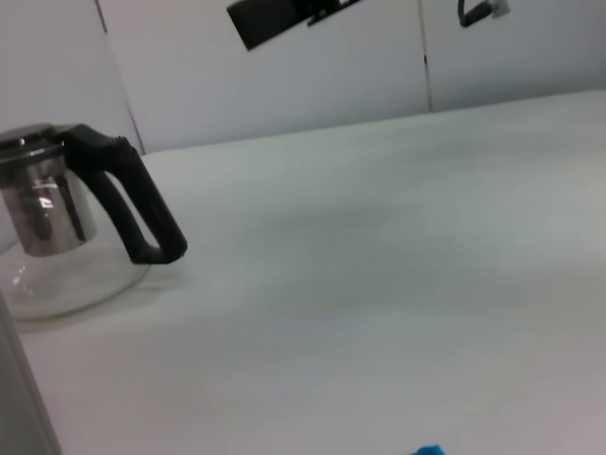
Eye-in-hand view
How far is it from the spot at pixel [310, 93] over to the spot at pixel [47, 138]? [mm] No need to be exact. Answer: 435 millimeters
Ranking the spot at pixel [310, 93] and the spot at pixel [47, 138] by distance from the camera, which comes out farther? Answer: the spot at pixel [310, 93]
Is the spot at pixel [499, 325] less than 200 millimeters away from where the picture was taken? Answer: nope
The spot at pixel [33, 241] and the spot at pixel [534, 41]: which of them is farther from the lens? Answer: the spot at pixel [534, 41]
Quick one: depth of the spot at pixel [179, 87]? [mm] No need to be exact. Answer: 810 millimeters
